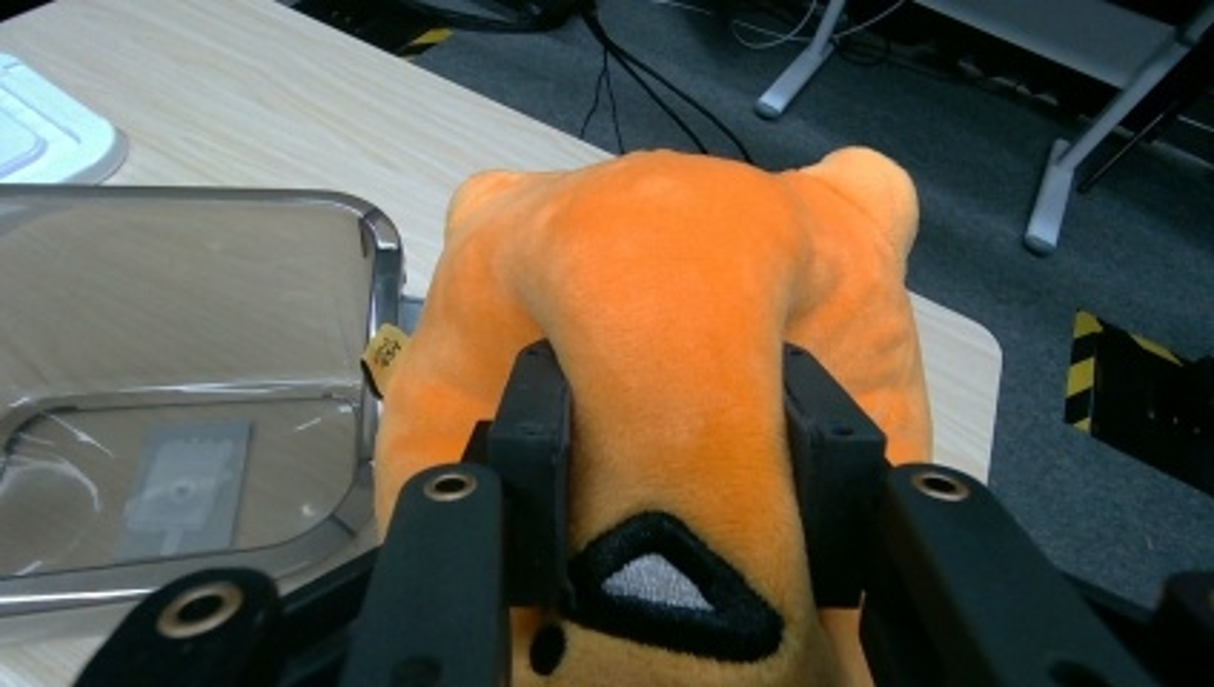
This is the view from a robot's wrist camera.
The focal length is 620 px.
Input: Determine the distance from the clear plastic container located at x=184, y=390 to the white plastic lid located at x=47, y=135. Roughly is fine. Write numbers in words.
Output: twenty-four centimetres
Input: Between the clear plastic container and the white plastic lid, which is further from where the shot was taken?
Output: the white plastic lid
